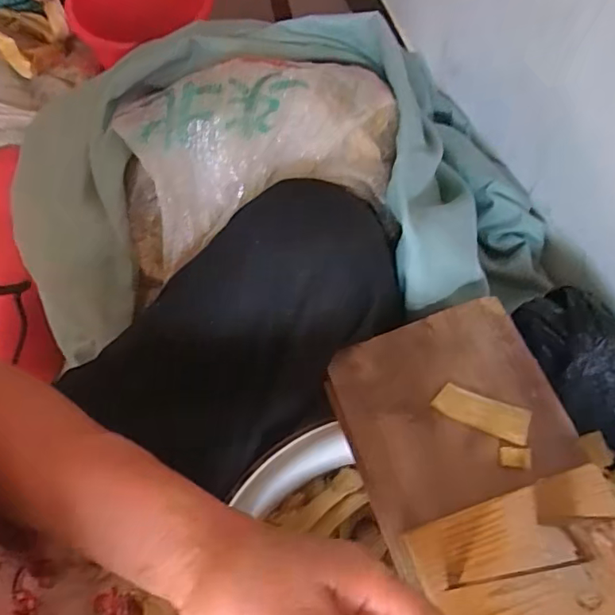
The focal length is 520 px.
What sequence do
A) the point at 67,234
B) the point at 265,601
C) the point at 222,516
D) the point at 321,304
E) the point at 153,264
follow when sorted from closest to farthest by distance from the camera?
1. the point at 265,601
2. the point at 222,516
3. the point at 321,304
4. the point at 153,264
5. the point at 67,234

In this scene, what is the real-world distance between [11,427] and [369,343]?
26.0 centimetres

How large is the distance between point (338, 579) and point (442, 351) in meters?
0.23

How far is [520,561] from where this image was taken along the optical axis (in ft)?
1.11

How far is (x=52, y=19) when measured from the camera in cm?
87.6

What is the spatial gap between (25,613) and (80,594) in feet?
0.12

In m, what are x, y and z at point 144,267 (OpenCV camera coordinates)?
(-0.142, -0.035, 0.450)

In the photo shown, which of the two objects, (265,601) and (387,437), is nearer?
(265,601)

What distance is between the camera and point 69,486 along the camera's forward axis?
0.808ft

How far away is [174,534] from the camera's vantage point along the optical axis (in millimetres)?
229

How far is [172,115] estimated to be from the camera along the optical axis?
0.41 m

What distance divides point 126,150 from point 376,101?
0.703 ft

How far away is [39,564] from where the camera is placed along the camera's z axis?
0.29 metres

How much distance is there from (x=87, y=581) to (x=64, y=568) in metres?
0.02

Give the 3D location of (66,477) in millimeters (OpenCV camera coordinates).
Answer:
(-116, 81, 248)

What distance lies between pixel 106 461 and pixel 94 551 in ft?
0.14

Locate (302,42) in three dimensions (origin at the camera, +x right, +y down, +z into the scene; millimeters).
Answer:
(-5, -277, 541)

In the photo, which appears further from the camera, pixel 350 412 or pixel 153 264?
pixel 153 264

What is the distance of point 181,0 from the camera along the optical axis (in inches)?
35.99

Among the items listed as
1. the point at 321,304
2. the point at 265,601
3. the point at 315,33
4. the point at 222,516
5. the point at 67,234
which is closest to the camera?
the point at 265,601

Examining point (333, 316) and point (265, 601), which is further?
point (333, 316)

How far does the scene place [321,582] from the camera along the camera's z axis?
0.22m

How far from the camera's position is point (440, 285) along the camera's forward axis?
441 millimetres
